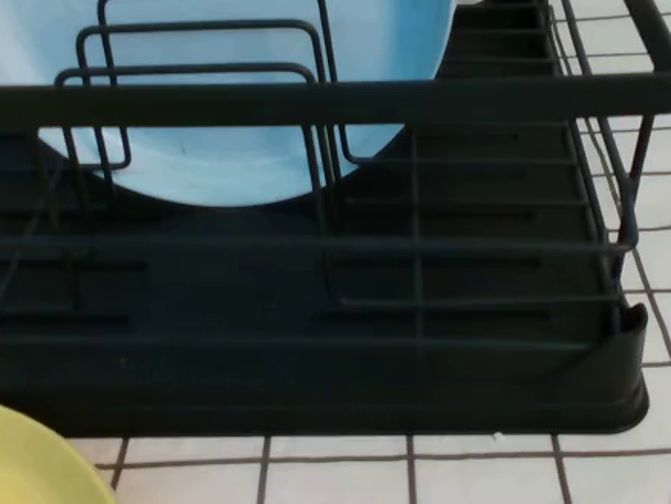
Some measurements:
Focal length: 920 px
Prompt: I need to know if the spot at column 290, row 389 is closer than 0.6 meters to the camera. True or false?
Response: true

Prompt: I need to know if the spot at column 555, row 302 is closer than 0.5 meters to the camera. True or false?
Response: true

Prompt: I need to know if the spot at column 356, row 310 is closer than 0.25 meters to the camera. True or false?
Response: false

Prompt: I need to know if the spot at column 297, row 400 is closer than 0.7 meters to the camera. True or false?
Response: true

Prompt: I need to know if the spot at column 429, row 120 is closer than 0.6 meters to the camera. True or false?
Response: true

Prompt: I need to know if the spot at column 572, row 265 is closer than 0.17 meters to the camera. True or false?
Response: false

